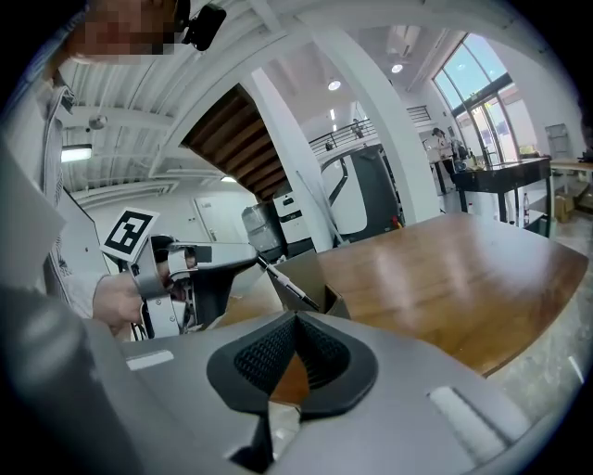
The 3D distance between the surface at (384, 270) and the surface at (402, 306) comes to 5.3 in.
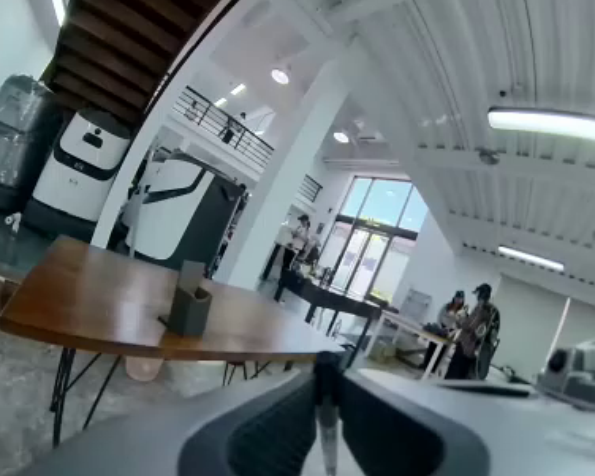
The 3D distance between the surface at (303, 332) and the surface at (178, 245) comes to 48.9 in.
